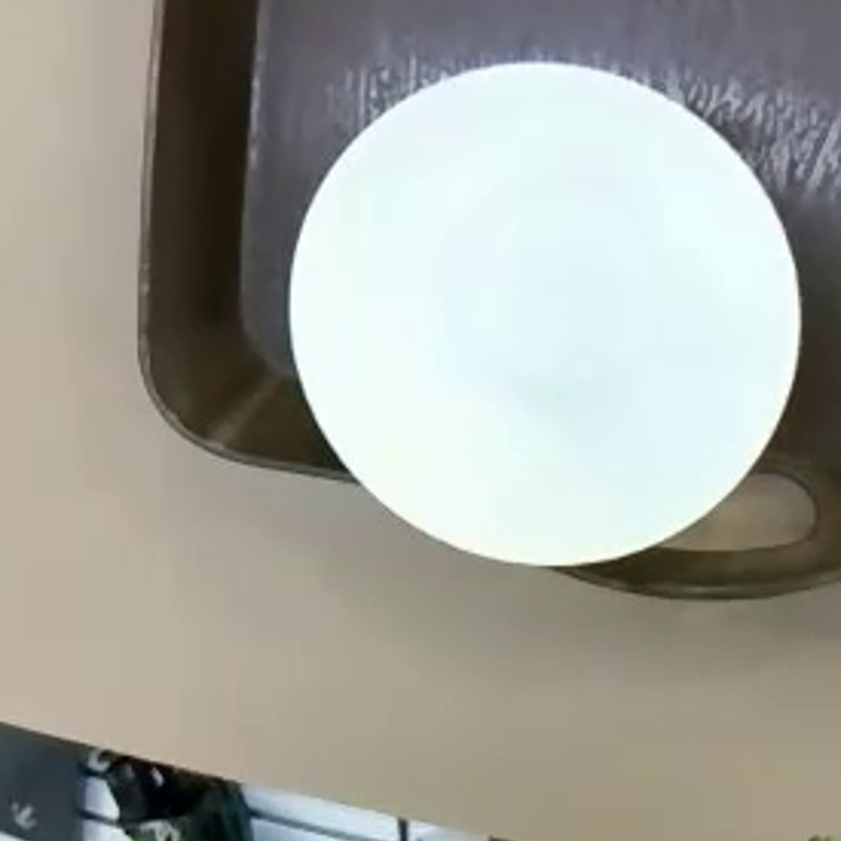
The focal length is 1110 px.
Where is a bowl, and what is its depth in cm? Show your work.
Location: (545, 313)
Edge pixels: (363, 132), (726, 495)
Span in the image = sqrt((726 - 363)^2 + (495 - 132)^2) = 513 px
Physical span: about 11.3 cm
Distance = focal length * physical span / span in the image = 1110 * 11.3 / 513 = 24.5 cm
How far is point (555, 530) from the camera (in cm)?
25.3
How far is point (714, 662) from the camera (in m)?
0.32
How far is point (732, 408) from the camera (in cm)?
23.6
